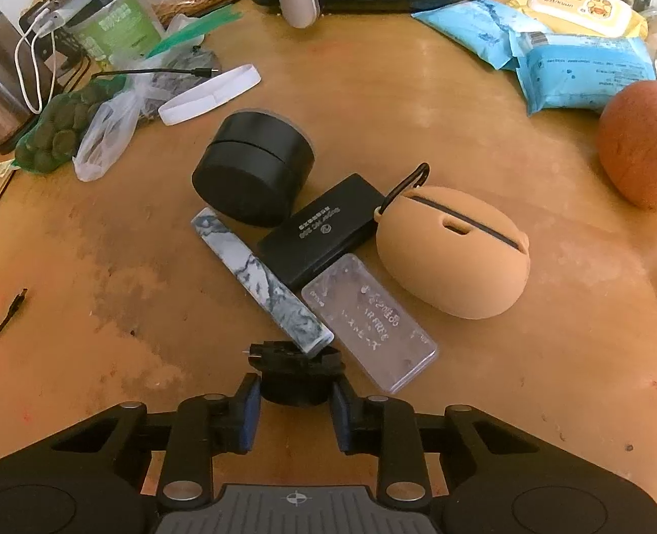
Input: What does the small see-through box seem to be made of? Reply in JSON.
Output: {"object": "small see-through box", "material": "clear plastic"}
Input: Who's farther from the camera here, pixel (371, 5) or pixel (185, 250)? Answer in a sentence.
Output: Pixel (371, 5) sits farther back.
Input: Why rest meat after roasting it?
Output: To help it stay juicy.
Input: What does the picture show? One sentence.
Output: A black gripper reaches over a worn brown tabletop with a cluster of small items in the middle and more clutter along the far edge.
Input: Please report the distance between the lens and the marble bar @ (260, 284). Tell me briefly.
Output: Roughly 18.9 cm.
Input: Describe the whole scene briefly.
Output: Several small objects sit close together on a scuffed brown table, including a black cylinder, a black box, a marble-patterned bar, a clear box and a rounded tan case with a black loop. Blue packets and a round orange-brown object are at the upper right, while a net bag, a plastic bag and cables are at the upper left. Black gripper jaws come in from the bottom edge.
